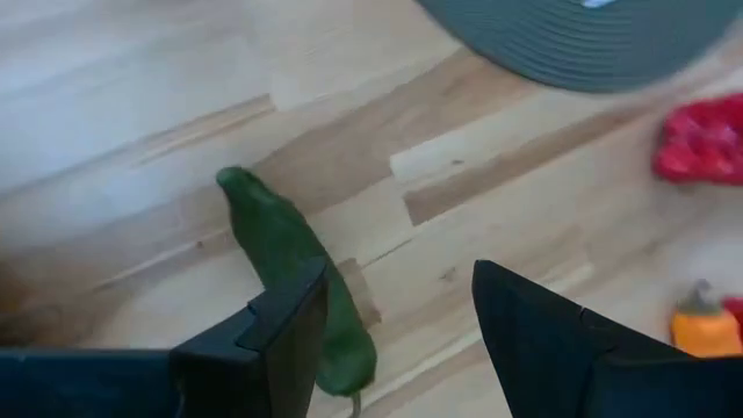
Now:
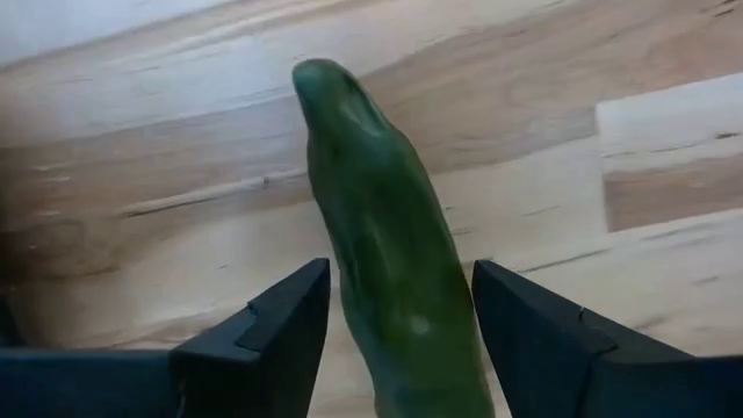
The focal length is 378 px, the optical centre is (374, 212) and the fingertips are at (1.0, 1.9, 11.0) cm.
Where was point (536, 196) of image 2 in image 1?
[369, 215]
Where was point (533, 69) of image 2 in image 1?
[350, 144]
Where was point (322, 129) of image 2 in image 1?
[235, 206]
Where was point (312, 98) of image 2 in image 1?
[231, 189]
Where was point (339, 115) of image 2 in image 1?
[249, 196]
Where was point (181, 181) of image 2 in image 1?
[135, 256]
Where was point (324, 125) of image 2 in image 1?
[236, 204]
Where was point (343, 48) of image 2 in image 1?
[235, 152]
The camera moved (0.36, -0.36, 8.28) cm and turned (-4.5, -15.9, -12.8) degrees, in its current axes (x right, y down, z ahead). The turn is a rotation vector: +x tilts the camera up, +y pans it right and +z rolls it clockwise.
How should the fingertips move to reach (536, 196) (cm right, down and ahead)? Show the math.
Match in image 1: (369, 215)
Lens distortion: small
Corrected for the turn = (369, 215) rotated by (4.5, 15.9, 12.8) degrees = (478, 196)
Disparity in x = 478 - 536 = -58 px
Pixels from centre = 478 - 374 = 104 px
Depth = (focal length * move right - pixels from centre * move ahead) / disparity = (378 * 0.36 - 104 * 8.28) / (-58) = (136.08 - 861.12) / (-58) = -725.04 / (-58) = 12.5 cm
Right of the camera = (x - centre x) * depth / focal length = (536 - 374) * 12.5 / 378 = 5.4 cm
Down from the camera = (y - centre y) * depth / focal length = (196 - 212) * 12.5 / 378 = -0.5 cm
Offset = (right, down, depth) - fingertips = (5.4, -0.5, 12.5) - (1.0, 1.9, 11.0) = (4.4, -2.4, 1.5) cm
Between the fingers? no
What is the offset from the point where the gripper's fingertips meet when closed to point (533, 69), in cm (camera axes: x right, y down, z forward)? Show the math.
Match in image 1: (350, 144)
Lens distortion: small
Corrected for the turn = (350, 144) rotated by (4.5, 15.9, 12.8) degrees = (476, 119)
Disparity in x = 476 - 533 = -57 px
Pixels from centre = 476 - 374 = 102 px
Depth = (focal length * move right - pixels from centre * move ahead) / disparity = (378 * 0.36 - 102 * 8.28) / (-57) = (136.08 - 844.56) / (-57) = -708.48 / (-57) = 12.4 cm
Right of the camera = (x - centre x) * depth / focal length = (533 - 374) * 12.4 / 378 = 5.2 cm
Down from the camera = (y - centre y) * depth / focal length = (69 - 212) * 12.4 / 378 = -4.7 cm
Offset = (right, down, depth) - fingertips = (5.2, -4.7, 12.4) - (1.0, 1.9, 11.0) = (4.2, -6.6, 1.4) cm
Between the fingers? no
